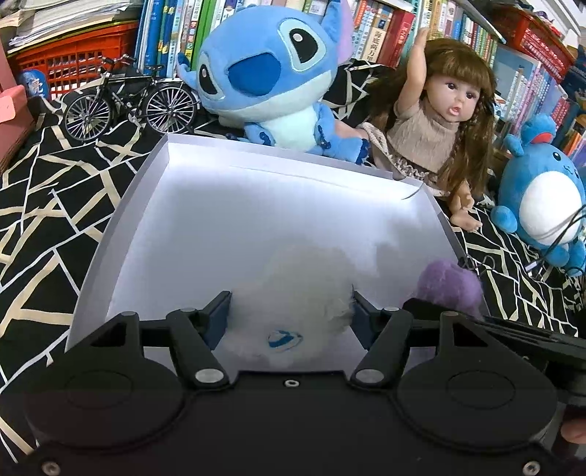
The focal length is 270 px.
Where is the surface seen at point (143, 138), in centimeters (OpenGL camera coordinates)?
(-17.8, 11.1, -28.3)

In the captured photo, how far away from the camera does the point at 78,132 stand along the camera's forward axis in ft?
0.803

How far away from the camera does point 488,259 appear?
0.961 ft

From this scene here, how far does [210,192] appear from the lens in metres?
0.240

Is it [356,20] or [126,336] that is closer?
[126,336]

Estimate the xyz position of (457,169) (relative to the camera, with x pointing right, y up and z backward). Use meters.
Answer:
(0.221, 0.082, -0.311)

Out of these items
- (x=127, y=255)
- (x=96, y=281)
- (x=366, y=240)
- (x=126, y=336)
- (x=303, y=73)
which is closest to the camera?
(x=126, y=336)

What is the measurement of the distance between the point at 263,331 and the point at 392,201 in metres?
0.224

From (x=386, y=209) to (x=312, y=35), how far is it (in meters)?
0.196

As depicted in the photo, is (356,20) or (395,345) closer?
(395,345)

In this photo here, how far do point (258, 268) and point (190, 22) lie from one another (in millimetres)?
308

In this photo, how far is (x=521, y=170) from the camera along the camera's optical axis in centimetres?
32.6

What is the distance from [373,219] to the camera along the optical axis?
272mm

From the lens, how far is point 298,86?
0.222 meters

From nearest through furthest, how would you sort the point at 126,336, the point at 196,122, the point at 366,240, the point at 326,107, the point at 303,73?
1. the point at 126,336
2. the point at 303,73
3. the point at 366,240
4. the point at 326,107
5. the point at 196,122

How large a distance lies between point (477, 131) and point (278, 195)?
0.884 feet

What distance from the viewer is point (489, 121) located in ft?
0.876

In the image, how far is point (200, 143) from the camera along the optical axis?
0.817ft

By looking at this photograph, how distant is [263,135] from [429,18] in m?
0.355

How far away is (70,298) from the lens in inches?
5.45

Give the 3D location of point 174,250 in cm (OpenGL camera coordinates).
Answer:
(-8.7, -1.4, -19.1)

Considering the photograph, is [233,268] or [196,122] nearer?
[233,268]

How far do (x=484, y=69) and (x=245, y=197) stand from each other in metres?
0.314
